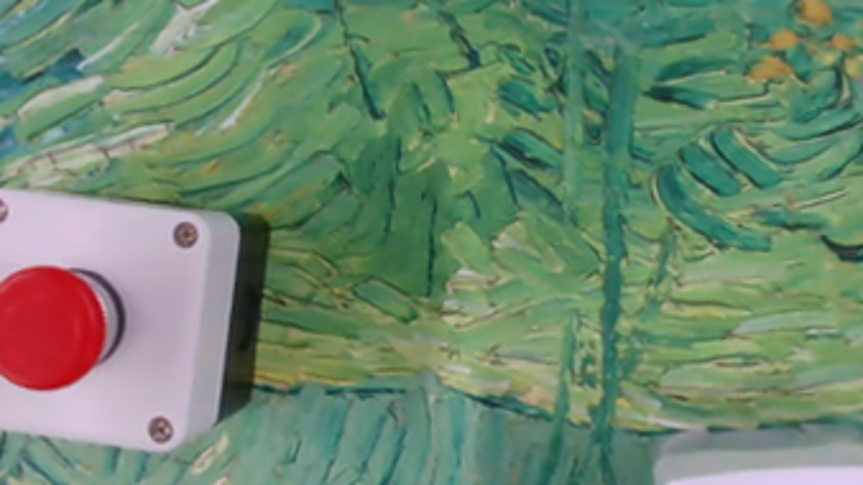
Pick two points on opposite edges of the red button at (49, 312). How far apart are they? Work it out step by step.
True size ≈ 3.4 cm
Edges: (49, 269), (49, 389)
Apparent size = 389 - 269 = 120 px
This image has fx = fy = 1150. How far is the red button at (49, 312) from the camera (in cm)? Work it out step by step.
Depth = focal length · true size / apparent size = 1150 · 3.4 / 120 = 32.6 cm
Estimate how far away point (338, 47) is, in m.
0.41
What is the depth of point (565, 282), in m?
0.40
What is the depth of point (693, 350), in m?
0.40
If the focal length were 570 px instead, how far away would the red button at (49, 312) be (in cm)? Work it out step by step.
Depth = focal length · true size / apparent size = 570 · 3.4 / 120 = 16.1 cm
